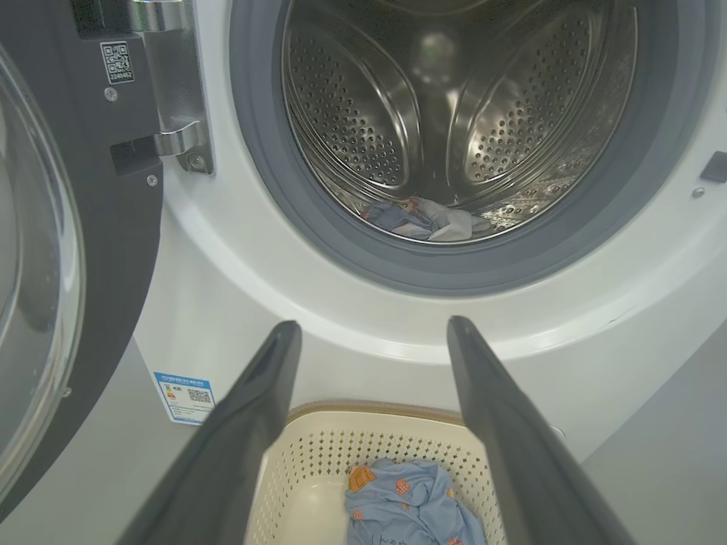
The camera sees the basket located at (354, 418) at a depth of 43.2 cm.
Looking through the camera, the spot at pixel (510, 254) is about 33.6 cm away.
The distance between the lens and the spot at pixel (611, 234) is 29.8 cm.
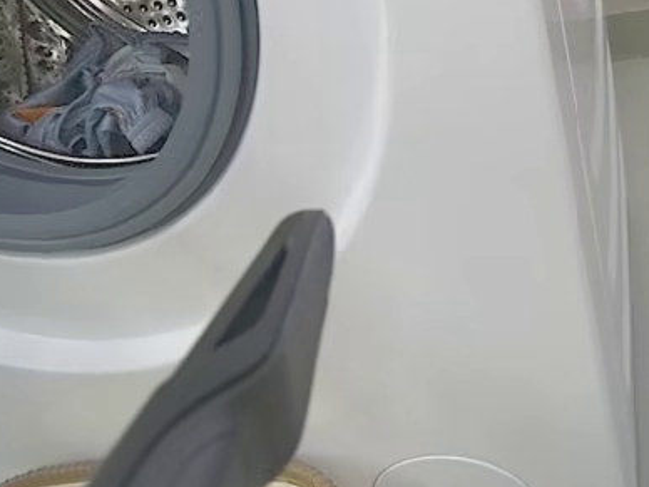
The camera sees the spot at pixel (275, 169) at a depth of 41.3 cm.
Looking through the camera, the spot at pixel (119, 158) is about 53.0 cm away.
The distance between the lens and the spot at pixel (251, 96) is 39.1 cm.
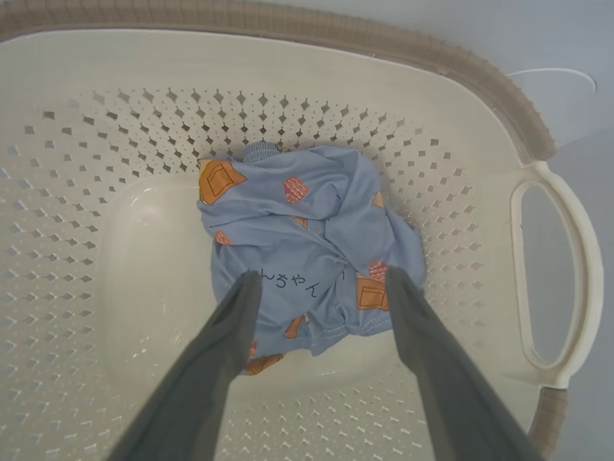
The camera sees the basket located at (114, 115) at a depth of 17.2 cm.
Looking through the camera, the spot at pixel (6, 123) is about 14.4 cm away.
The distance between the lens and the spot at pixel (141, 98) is 16.3 cm.
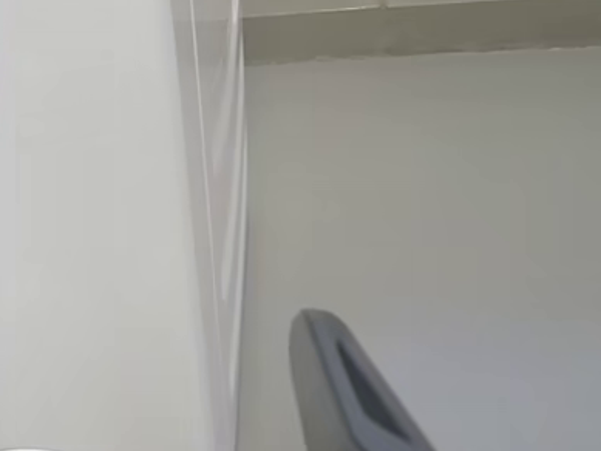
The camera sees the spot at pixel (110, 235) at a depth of 30.3 cm.
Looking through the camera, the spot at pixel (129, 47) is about 25.3 cm away.
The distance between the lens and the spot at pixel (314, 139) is 86.7 cm.
